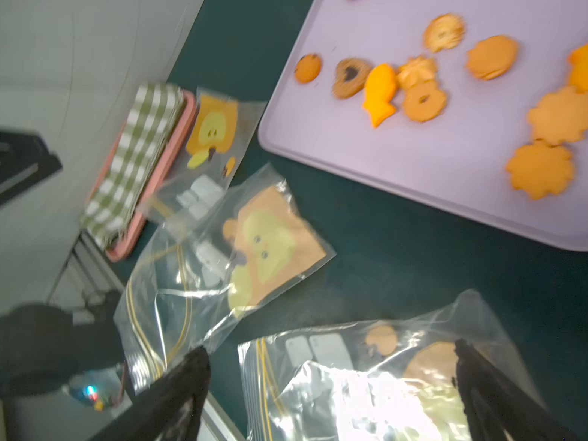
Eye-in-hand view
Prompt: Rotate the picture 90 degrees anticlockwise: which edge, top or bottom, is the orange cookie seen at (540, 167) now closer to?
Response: top

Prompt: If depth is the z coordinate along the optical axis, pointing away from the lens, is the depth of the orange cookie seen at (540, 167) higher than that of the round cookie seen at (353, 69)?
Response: no

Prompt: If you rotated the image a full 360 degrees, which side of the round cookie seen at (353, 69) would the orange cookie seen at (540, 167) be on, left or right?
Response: right

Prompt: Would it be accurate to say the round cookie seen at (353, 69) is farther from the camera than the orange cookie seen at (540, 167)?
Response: yes

